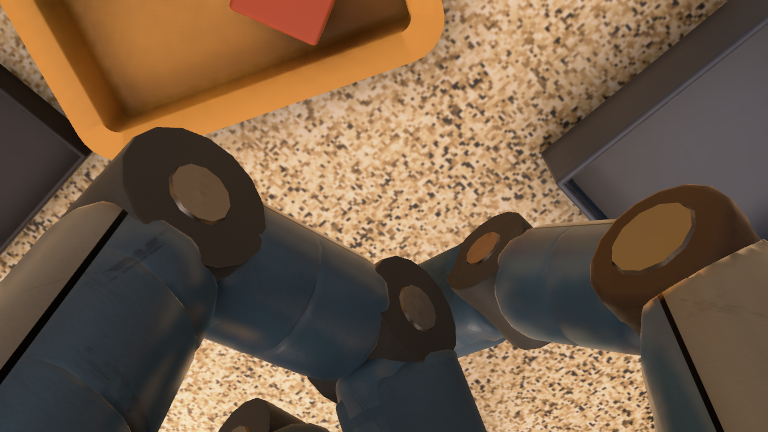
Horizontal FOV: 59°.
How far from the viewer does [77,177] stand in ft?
1.22

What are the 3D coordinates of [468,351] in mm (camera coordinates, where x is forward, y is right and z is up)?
(142, 18, -28)

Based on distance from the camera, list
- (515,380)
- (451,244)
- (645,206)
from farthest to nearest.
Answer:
(515,380) → (451,244) → (645,206)

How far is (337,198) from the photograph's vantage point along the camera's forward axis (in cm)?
37.5

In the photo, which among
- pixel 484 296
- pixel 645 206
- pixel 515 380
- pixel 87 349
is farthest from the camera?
pixel 515 380

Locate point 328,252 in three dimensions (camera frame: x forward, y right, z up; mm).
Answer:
(101, -8, -5)

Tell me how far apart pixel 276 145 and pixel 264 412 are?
25.1 centimetres

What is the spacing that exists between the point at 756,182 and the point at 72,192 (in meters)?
0.37

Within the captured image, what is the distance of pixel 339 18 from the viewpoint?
32.8 cm

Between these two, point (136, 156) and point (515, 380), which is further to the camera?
point (515, 380)

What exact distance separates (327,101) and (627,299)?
0.905 ft

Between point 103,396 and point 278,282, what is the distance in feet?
0.10

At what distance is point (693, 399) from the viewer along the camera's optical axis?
0.07 meters

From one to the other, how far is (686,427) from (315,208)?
31.6 centimetres

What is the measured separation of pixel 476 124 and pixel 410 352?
0.863ft

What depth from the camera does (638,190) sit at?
1.200ft

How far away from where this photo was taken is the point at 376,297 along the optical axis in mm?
104

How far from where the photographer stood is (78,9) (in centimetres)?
32.7

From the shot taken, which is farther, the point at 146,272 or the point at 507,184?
the point at 507,184

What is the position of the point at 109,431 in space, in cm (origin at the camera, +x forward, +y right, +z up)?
(6.4, -2.6, -2.0)

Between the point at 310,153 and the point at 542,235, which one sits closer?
the point at 542,235

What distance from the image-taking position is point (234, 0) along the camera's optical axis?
285 millimetres

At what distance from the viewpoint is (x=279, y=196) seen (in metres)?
0.38
